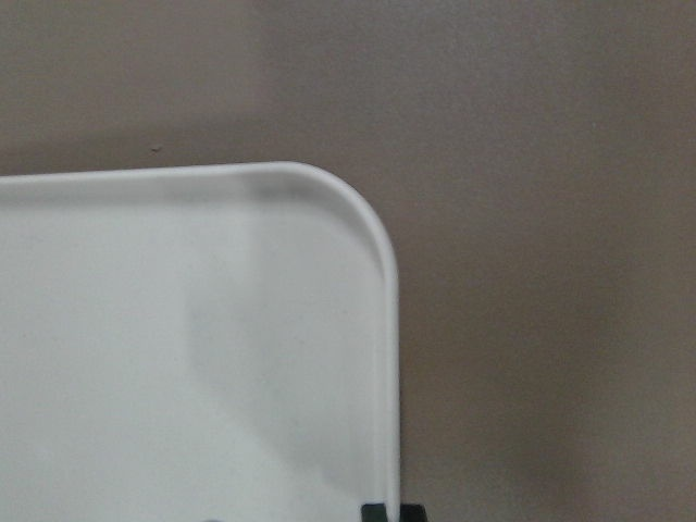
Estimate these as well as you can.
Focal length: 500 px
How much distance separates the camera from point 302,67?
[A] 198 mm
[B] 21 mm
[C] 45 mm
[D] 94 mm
[A] 198 mm
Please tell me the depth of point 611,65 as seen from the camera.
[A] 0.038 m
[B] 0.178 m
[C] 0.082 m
[B] 0.178 m
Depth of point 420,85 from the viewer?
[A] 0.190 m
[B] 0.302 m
[A] 0.190 m
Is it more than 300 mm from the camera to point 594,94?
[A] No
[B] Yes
[A] No
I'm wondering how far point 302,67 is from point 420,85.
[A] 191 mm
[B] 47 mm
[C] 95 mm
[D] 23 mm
[B] 47 mm
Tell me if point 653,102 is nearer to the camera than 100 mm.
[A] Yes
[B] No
[B] No
